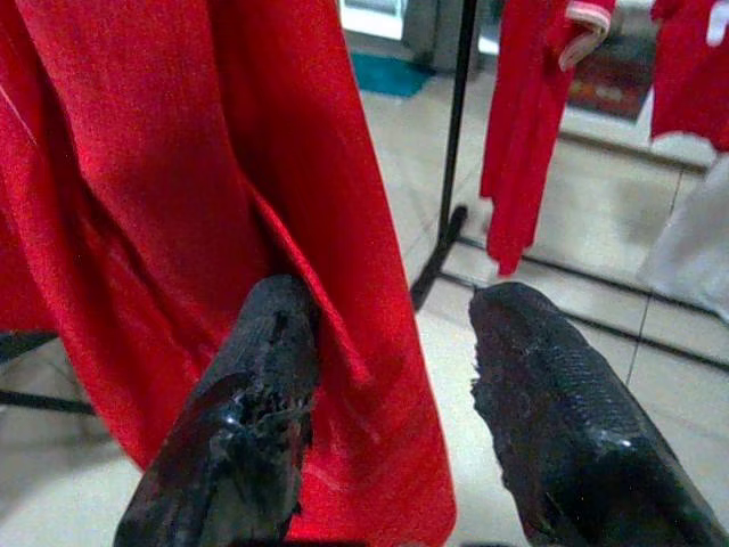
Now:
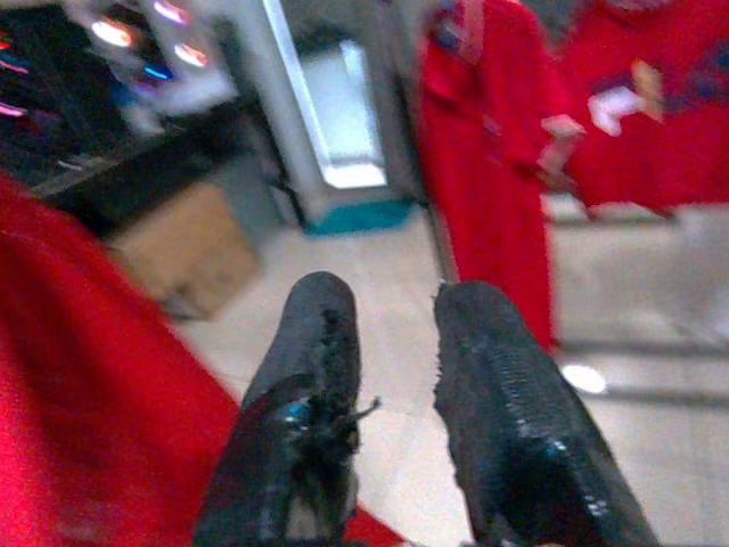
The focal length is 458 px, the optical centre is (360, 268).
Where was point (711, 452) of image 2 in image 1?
[630, 383]
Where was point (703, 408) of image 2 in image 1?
[638, 346]
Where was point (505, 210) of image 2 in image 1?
[538, 99]
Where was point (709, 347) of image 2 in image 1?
[664, 294]
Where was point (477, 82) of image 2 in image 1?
out of view
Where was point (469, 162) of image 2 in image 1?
[520, 31]
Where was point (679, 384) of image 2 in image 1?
[626, 320]
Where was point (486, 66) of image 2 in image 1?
out of view
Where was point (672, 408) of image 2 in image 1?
[612, 339]
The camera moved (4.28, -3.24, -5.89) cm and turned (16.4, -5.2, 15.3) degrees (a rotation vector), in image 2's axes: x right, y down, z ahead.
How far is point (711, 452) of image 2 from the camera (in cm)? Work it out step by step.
Same point in image 1: (630, 383)
Lens distortion: small
Corrected for the turn = (630, 383) rotated by (-16.4, 5.2, -15.3) degrees = (765, 450)
Disparity in x = 765 - 711 = 54 px
Pixels from centre = 765 - 360 = 405 px
Depth = (focal length * move right - pixels from centre * move ahead) / disparity = (458 * 4.28 - 405 * (-5.89)) / 54 = (1960.24 - (-2385.45)) / 54 = 4345.69 / 54 = 80.5 cm
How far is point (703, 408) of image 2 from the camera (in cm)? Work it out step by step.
Same point in image 1: (638, 346)
Lens distortion: small
Corrected for the turn = (638, 346) rotated by (-16.4, 5.2, -15.3) degrees = (753, 403)
Disparity in x = 753 - 703 = 50 px
Pixels from centre = 753 - 360 = 393 px
Depth = (focal length * move right - pixels from centre * move ahead) / disparity = (458 * 4.28 - 393 * (-5.89)) / 50 = (1960.24 - (-2314.77)) / 50 = 4275.01 / 50 = 85.5 cm
